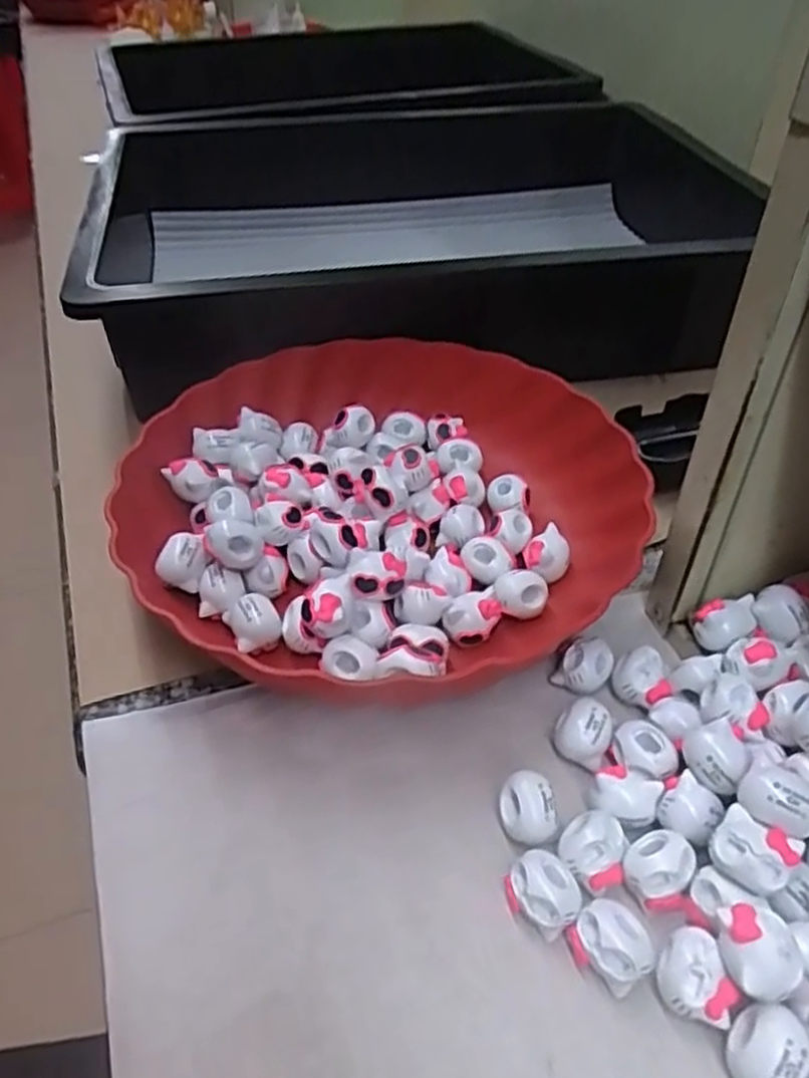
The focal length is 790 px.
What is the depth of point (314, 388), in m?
0.36
